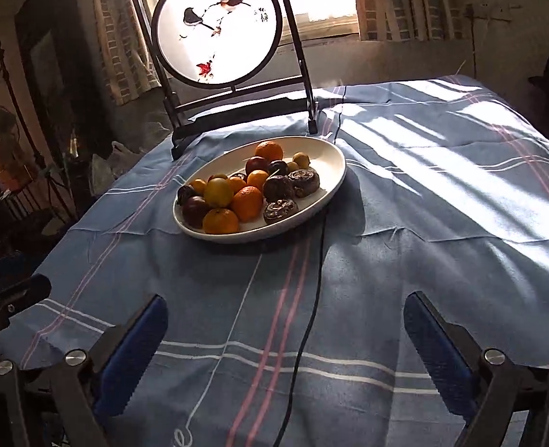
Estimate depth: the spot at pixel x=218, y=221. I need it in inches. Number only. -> 13.8
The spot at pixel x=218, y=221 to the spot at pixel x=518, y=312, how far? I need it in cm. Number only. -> 33.1
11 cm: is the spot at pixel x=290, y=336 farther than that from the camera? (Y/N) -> Y.
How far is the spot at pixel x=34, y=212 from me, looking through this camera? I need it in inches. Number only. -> 94.7
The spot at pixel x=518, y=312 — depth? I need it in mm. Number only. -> 179
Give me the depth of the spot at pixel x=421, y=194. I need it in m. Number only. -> 0.346
